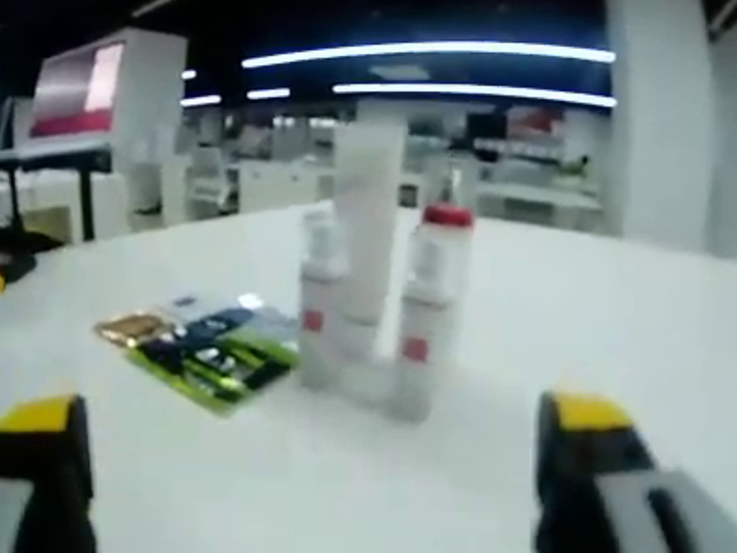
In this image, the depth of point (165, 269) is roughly 0.48 metres.
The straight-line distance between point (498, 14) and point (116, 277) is 4.27 metres.
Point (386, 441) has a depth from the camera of 0.22 metres.
